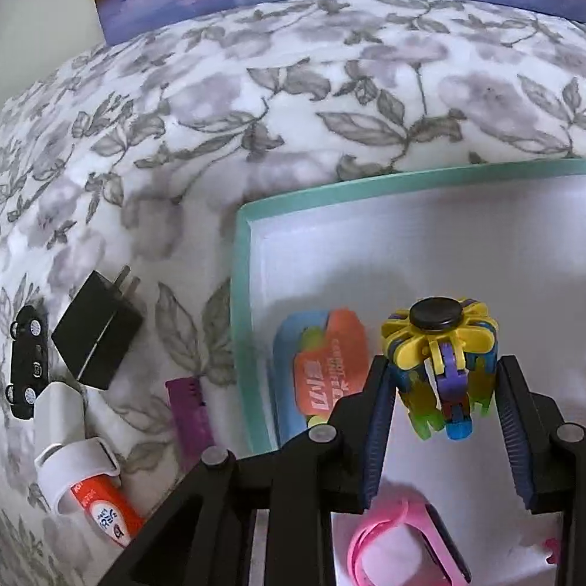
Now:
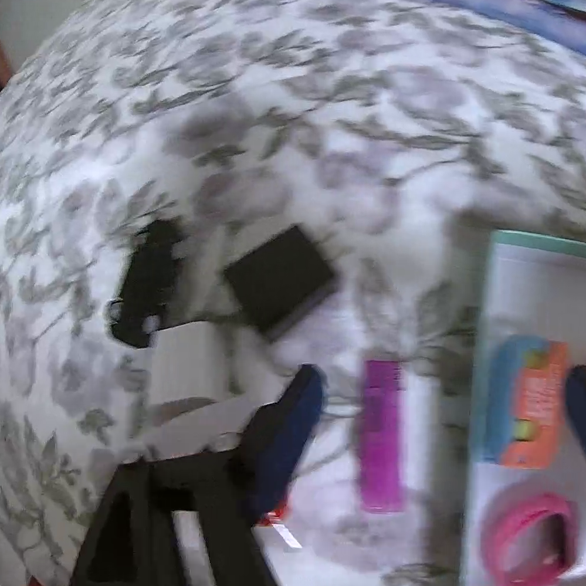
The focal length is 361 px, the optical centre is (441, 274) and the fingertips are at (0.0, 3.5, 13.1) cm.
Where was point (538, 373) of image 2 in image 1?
[314, 356]
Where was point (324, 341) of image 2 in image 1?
[141, 372]
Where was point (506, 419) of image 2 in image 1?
[293, 418]
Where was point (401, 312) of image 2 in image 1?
[194, 324]
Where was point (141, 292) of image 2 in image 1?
[25, 371]
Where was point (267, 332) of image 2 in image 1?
[81, 379]
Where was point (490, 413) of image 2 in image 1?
[276, 414]
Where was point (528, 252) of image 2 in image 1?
[292, 218]
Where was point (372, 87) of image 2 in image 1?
[161, 117]
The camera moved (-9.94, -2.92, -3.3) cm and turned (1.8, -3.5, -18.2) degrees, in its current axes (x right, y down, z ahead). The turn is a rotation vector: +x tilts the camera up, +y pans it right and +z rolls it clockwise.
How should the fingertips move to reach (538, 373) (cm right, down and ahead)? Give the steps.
In image 1: (314, 356)
Lens distortion: small
Corrected for the turn = (314, 356) rotated by (-1.8, 3.5, 18.2) degrees = (317, 326)
Parallax in x = 317 − 538 = -221 px
Pixels from centre = 317 − 441 = -124 px
Depth = (focal length × move right − pixels from centre × move ahead) / parallax = (361 × (-9.94) − (-124) × (-3.3)) / (-221) = (-3588.34 − 409.2) / (-221) = -3997.54 / (-221) = 18.1 cm
Right of the camera ≈ 5.1 cm
Down from the camera ≈ 5.3 cm
From the fingertips = (right, down, depth) − fingertips = (5.1, 5.3, 18.1) − (0.0, 3.5, 13.1) = (5.1, 1.8, 5.0) cm
Between the fingers? no
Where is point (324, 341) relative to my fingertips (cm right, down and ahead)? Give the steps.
In image 1: (141, 372)
Lens distortion: too large to triangulate
Depth by eye ≈ 17.9 cm
Right of the camera ≈ -6.1 cm
Down from the camera ≈ 3.5 cm
From the fingertips = (right, down, depth) − fingertips = (-6.1, 3.5, 17.9) − (0.0, 3.5, 13.1) = (-6.1, 0.0, 4.8) cm
Between the fingers? no
